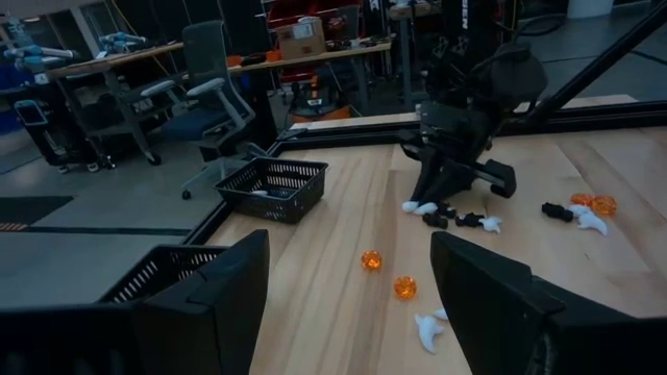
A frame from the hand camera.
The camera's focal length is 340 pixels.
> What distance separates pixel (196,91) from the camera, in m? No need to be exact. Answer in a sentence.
The range from the camera to pixel (196,91) is 2.0 metres.
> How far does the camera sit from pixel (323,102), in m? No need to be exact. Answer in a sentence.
In this image, the depth of pixel (323,102) is roughly 2.5 metres.
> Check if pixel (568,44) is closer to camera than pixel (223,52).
no
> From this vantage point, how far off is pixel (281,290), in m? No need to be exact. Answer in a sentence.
From where the picture was taken, pixel (281,290) is about 0.4 metres away.
